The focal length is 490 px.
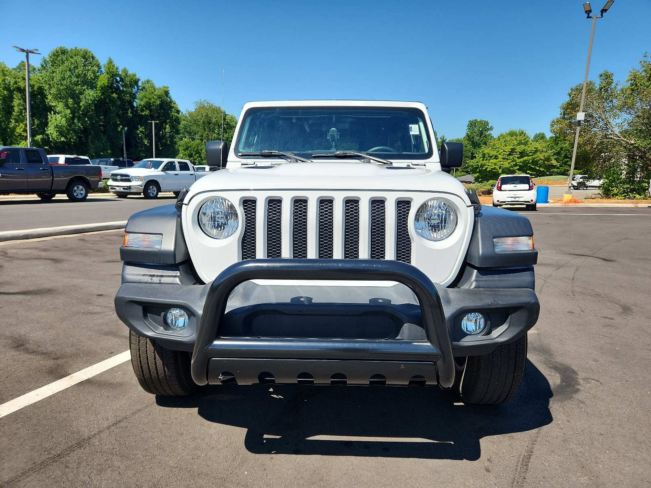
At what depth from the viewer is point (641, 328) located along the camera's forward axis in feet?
15.5

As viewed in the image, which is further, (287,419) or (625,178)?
(625,178)

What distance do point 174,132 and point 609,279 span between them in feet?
225

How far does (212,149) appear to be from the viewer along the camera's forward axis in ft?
13.3

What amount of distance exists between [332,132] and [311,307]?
205 cm

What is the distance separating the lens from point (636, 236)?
11.8 m

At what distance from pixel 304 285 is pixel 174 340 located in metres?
0.69

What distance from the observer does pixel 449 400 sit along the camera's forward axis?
318 centimetres

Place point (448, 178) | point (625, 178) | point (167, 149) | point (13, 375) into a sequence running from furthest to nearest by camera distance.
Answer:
point (167, 149) → point (625, 178) → point (13, 375) → point (448, 178)

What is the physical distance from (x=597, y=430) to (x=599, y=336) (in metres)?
1.97

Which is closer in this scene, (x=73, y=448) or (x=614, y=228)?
(x=73, y=448)

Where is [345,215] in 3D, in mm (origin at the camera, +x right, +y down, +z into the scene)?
(103, -148, 2580)

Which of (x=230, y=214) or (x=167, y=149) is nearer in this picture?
(x=230, y=214)

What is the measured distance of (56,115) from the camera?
4753 centimetres

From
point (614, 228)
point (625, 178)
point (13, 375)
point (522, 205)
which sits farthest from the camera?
point (625, 178)

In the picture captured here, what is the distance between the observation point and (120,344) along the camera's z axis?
407 cm

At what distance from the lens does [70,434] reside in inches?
104

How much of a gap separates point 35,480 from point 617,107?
34423 mm

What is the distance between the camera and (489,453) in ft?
8.41

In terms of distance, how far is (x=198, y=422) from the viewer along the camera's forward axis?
9.35ft

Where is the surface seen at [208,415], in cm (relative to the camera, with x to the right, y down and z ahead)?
(-70, 102, 294)

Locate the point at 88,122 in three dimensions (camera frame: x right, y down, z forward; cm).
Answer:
(-2439, -1248, 5069)

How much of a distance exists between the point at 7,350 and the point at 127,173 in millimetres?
20289
